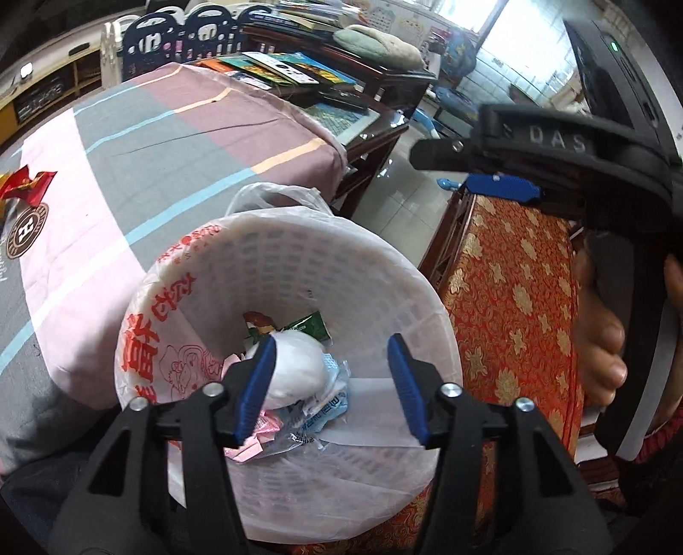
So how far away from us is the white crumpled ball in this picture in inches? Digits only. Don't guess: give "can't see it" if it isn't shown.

8.5

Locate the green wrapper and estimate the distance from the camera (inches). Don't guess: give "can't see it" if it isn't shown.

(312, 325), 13.6 in

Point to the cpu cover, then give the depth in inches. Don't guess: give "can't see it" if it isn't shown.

can't see it

